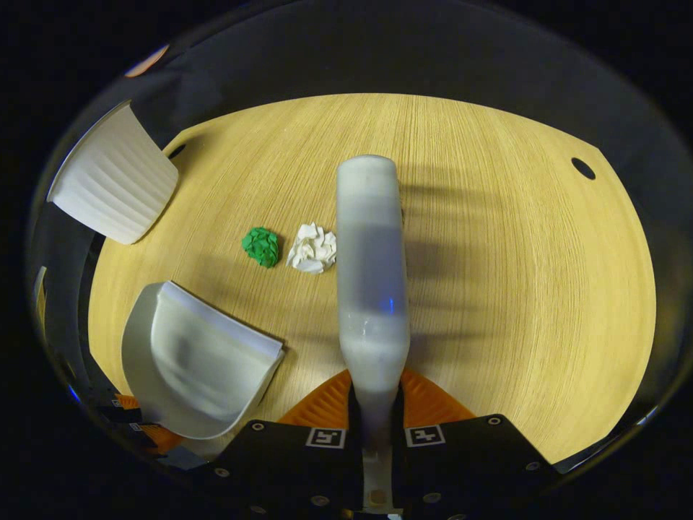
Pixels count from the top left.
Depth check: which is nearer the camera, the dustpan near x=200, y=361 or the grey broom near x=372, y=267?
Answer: Closer: the grey broom
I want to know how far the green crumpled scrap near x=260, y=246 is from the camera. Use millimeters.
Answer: Roughly 208 mm from the viewpoint.
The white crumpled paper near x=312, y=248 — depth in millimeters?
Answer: I'd estimate 194 mm.
